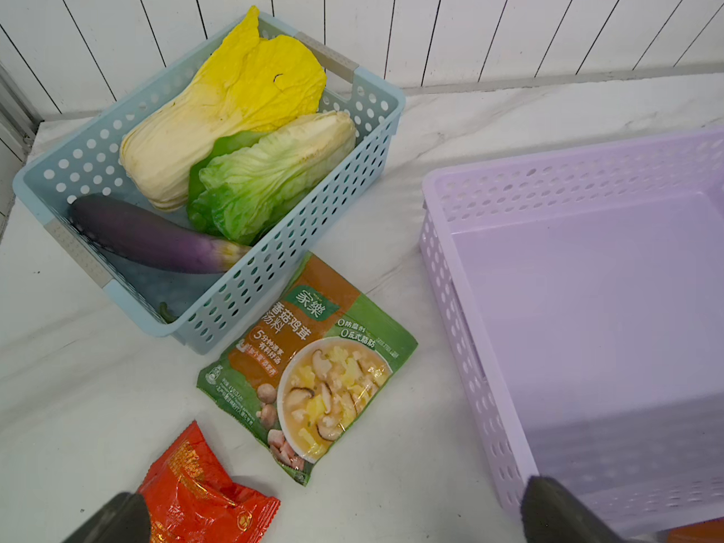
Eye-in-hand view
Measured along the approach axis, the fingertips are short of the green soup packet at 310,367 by 19 centimeters.
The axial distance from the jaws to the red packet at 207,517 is 11 centimeters.
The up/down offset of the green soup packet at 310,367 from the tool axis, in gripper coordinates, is 11 centimeters down.
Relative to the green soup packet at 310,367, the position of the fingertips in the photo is lower.
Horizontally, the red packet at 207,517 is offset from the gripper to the left.
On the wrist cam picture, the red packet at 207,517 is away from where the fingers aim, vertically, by 17 centimeters down.
